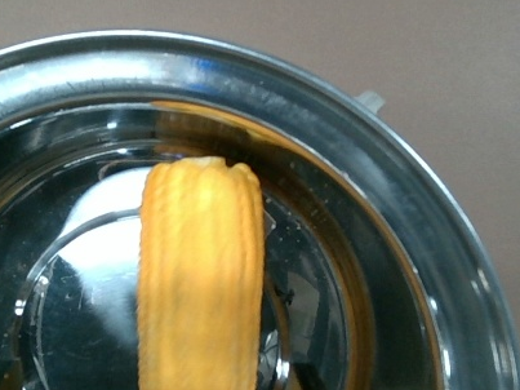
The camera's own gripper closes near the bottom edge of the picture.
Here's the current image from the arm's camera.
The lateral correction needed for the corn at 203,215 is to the right.
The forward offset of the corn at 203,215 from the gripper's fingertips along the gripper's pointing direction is 1.5 centimeters.
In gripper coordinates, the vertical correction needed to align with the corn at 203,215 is 5.2 centimeters up.
